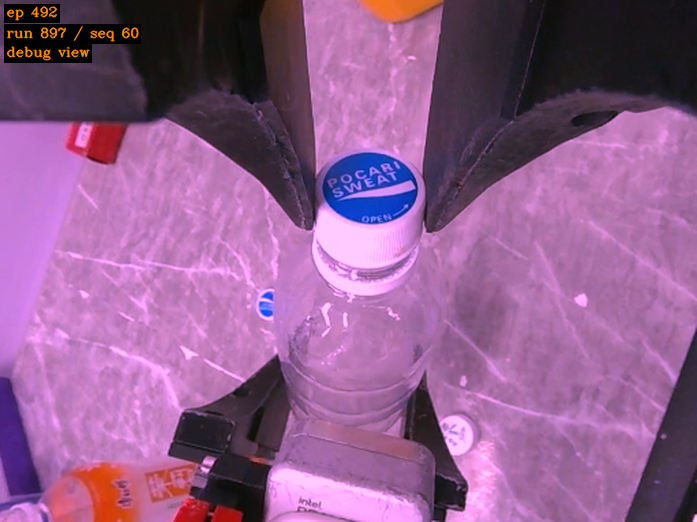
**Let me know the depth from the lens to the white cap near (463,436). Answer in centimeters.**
Somewhere near 39.9 centimetres.

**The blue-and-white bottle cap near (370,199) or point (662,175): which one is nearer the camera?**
The blue-and-white bottle cap near (370,199) is nearer.

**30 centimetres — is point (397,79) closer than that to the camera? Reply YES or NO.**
NO

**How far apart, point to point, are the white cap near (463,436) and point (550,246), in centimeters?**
roughly 15.8 centimetres

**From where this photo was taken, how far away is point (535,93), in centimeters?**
Approximately 6.3 centimetres.

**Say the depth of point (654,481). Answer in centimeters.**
Depth: 34.4 centimetres.

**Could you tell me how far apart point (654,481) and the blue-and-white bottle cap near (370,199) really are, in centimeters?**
That's roughly 32.8 centimetres.

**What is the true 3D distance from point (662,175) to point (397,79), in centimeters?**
Roughly 23.9 centimetres in a straight line.

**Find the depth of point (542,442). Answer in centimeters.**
Looks like 37.9 centimetres.

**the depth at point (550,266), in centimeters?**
Around 40.0 centimetres.

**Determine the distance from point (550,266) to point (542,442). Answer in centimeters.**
Close to 12.9 centimetres.

